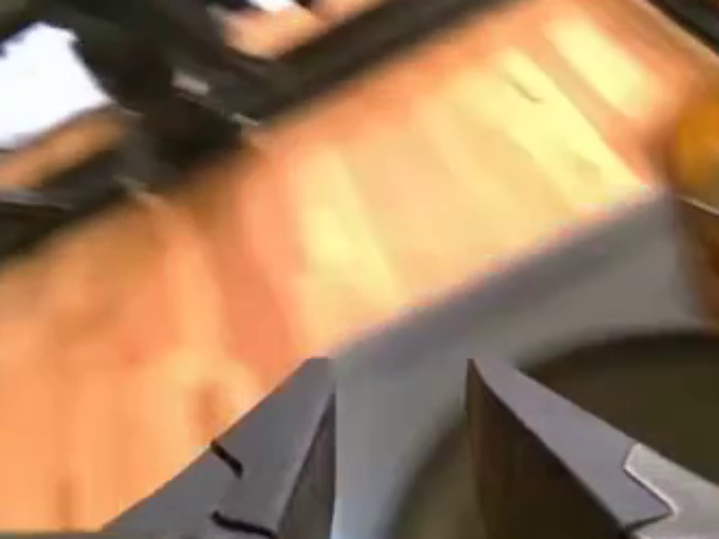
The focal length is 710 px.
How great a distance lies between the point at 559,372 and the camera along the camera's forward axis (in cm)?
33.5

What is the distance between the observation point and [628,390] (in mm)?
326

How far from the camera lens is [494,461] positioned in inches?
3.63

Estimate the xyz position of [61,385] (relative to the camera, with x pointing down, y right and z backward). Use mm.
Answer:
(83, -214, -500)

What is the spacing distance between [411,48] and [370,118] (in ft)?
0.268

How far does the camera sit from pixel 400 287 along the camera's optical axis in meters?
0.446

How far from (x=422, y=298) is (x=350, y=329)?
0.048 metres

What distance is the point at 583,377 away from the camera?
0.332 meters

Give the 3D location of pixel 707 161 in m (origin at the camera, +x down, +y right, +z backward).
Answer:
(-0.047, 0.153, -0.314)

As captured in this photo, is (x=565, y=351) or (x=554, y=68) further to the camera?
(x=554, y=68)

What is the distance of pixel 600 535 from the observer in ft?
0.212

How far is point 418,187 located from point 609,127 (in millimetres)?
131

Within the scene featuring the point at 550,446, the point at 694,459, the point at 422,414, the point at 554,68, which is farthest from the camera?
the point at 554,68

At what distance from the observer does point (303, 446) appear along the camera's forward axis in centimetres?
7.4

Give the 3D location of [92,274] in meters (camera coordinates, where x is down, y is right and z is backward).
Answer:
(0.004, -0.215, -0.563)

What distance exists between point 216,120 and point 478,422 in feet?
1.724

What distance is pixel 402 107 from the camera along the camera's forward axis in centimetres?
55.0

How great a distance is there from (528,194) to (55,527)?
1.188 ft

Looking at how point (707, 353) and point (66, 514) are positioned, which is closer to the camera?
point (707, 353)

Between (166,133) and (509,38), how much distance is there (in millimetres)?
290

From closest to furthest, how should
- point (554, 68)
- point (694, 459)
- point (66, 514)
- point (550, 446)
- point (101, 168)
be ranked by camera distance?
point (550, 446) → point (694, 459) → point (66, 514) → point (554, 68) → point (101, 168)

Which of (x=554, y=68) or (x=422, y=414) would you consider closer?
(x=422, y=414)

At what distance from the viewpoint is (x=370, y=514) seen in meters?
0.363
